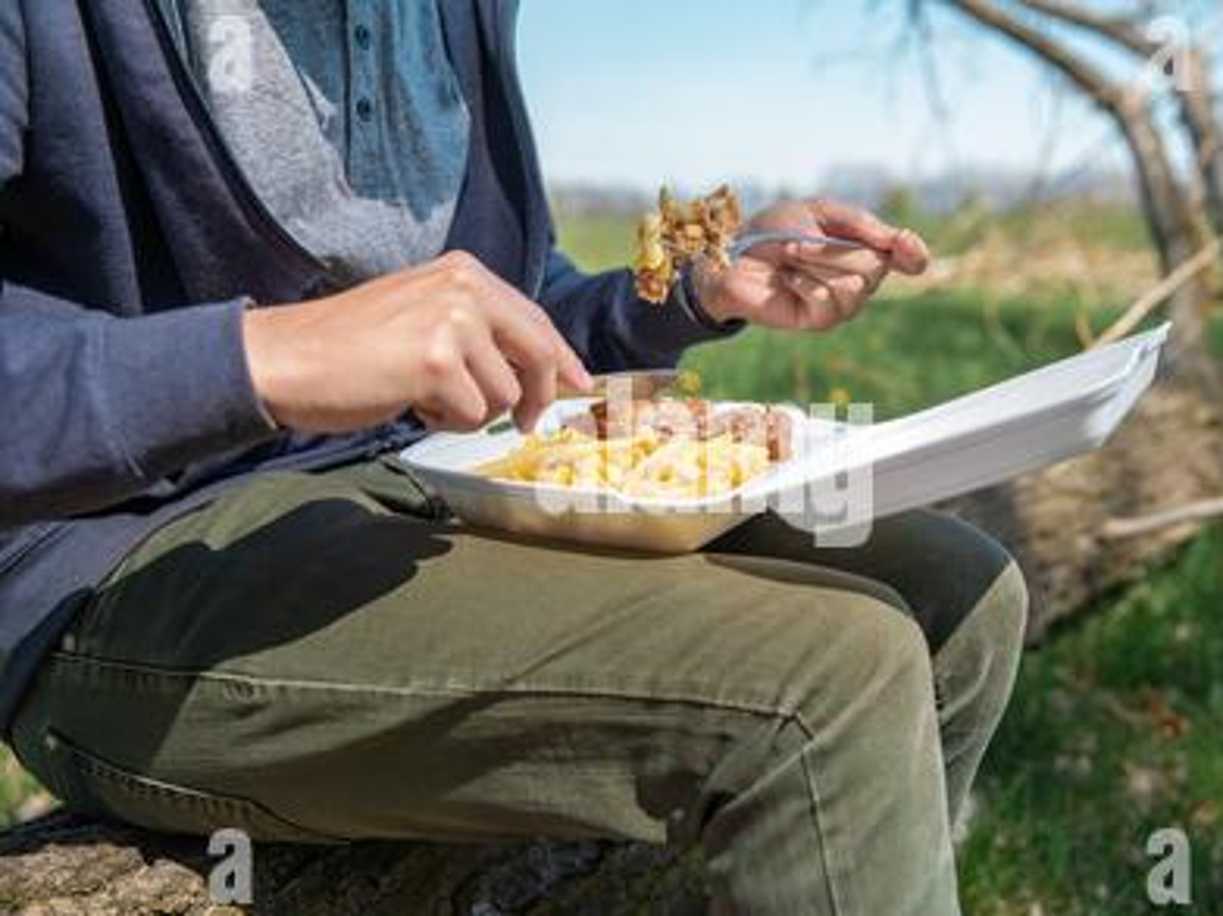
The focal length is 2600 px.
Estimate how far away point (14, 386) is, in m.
1.236
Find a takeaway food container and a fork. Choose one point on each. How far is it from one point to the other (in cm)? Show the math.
Takeaway food container: pixel (821, 464), depth ≈ 135.0 cm
Fork: pixel (786, 239), depth ≈ 157.8 cm
Gap across the image ≈ 14.0 cm
Depth gap = 157.8 − 135.0 = 22.8 cm
Straight-line distance = √(gap across the image² + depth gap²) = √(14.0² + 22.8²) = 26.8 cm
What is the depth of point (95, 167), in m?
1.398
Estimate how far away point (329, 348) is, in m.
1.230
